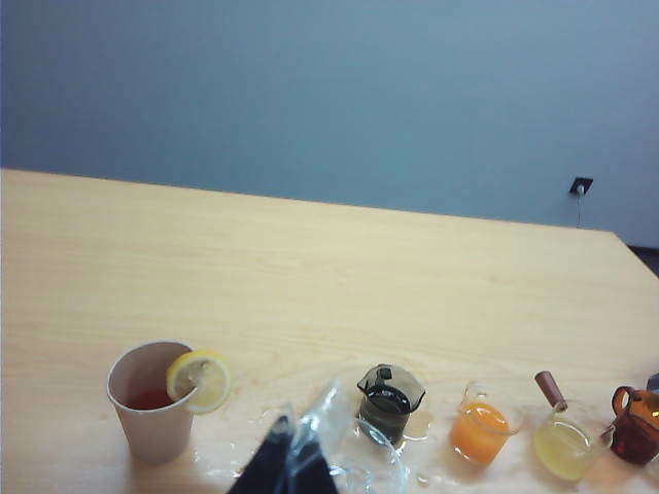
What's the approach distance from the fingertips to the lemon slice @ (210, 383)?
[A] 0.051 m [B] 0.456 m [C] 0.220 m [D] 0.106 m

C

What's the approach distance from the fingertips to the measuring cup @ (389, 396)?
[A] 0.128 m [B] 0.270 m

B

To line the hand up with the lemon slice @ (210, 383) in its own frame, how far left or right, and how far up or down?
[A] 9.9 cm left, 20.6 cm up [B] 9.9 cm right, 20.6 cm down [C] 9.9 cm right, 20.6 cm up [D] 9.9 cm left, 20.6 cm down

D

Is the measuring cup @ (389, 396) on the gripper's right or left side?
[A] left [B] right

B

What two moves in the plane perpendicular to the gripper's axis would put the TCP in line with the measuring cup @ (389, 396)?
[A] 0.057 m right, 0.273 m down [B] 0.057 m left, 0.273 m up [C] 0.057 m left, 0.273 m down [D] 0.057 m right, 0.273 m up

A

